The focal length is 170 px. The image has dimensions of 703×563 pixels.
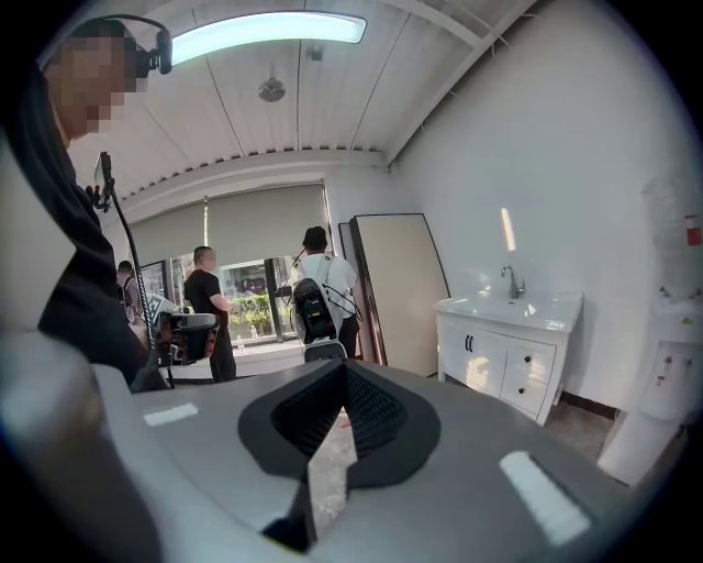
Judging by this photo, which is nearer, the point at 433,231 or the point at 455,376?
the point at 455,376

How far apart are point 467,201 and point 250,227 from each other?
8.554ft

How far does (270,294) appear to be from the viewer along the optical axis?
2134mm

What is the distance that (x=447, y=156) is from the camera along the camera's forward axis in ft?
4.481

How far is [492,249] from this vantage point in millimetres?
1162

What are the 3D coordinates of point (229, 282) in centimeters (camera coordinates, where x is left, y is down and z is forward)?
(160.8, 4.9, 200.5)

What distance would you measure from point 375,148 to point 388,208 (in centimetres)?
96.4

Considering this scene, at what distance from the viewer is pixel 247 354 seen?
5.981 feet

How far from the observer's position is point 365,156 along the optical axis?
2.163 meters

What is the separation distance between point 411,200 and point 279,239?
6.267 feet

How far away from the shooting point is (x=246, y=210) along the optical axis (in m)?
2.068

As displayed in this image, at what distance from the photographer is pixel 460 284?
5.192 feet

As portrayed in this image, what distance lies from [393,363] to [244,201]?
2791mm

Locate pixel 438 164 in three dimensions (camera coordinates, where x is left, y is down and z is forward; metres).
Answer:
(-1.035, -1.281, 1.513)

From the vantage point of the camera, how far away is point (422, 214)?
6.413ft

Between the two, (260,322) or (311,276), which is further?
(260,322)
